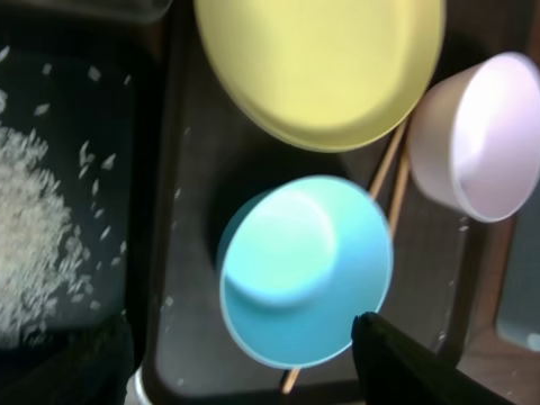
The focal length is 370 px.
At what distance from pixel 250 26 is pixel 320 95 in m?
0.067

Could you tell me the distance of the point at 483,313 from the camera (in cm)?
38.1

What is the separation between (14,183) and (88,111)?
2.21 inches

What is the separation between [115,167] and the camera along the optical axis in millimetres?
210

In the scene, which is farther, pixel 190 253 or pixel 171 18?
pixel 190 253

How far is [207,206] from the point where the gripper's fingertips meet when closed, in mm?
150

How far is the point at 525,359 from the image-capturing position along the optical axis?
425 mm

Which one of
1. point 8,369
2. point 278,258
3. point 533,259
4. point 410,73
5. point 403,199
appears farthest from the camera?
point 533,259

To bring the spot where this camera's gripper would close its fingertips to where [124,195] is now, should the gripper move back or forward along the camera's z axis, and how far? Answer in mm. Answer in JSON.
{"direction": "forward", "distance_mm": 120}

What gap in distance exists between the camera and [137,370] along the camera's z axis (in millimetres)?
227

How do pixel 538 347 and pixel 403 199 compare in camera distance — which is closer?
pixel 403 199

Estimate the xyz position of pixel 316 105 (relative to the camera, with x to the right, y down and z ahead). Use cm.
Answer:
(3.2, -6.8, 26.0)

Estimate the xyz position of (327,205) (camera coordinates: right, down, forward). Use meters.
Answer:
(0.039, 0.002, 0.255)

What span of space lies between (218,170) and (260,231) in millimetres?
50

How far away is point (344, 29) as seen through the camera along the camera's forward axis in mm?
263

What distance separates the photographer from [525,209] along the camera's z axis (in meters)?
0.373

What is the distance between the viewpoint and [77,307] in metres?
0.211

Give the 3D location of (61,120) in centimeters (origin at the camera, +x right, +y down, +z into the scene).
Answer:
(-11.7, -4.6, 19.4)

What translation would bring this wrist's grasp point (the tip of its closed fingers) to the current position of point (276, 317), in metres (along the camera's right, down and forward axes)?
(0.013, 0.048, 0.164)

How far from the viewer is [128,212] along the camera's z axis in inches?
8.53

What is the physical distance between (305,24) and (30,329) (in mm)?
258

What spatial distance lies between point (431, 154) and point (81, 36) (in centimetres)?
23.9

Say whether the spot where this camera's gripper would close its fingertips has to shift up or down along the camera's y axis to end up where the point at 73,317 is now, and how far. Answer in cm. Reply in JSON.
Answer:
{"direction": "down", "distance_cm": 3.6}

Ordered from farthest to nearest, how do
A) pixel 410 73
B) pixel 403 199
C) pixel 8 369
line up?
pixel 403 199 → pixel 410 73 → pixel 8 369

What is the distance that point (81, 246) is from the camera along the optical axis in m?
0.208

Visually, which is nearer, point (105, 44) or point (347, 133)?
point (105, 44)

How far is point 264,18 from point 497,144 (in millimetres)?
223
